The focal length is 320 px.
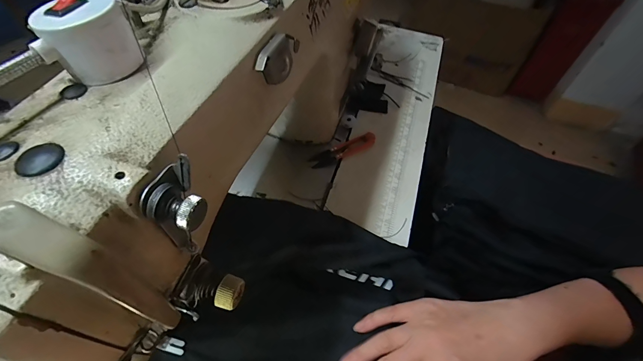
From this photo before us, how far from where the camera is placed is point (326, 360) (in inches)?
11.72

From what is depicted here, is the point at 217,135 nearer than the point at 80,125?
No

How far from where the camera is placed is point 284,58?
21.1 cm

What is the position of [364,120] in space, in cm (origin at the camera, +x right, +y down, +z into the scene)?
(6.4, -9.0, 48.0)

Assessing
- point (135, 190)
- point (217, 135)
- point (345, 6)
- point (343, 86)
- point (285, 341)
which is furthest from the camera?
point (343, 86)

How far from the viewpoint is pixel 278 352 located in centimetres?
29.7

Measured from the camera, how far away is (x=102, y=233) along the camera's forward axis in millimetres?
119

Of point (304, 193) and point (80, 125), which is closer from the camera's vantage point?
point (80, 125)

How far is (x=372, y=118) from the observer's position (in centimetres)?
48.7

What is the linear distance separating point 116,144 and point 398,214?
1.071ft

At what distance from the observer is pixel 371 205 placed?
404mm

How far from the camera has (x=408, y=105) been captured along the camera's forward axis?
0.510 m

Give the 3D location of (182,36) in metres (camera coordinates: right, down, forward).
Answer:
(-0.078, -0.080, 0.178)

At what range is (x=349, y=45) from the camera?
395 millimetres

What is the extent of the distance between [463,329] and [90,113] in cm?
29.7

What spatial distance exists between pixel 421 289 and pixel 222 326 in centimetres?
19.4

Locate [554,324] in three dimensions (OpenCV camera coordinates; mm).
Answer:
(201, 125, 275)

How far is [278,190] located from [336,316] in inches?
6.63

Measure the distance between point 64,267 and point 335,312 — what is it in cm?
26.9

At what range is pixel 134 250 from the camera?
134 mm

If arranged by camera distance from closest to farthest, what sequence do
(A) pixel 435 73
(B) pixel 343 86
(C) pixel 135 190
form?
(C) pixel 135 190, (B) pixel 343 86, (A) pixel 435 73

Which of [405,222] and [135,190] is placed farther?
[405,222]

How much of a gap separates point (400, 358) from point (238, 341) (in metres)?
0.146
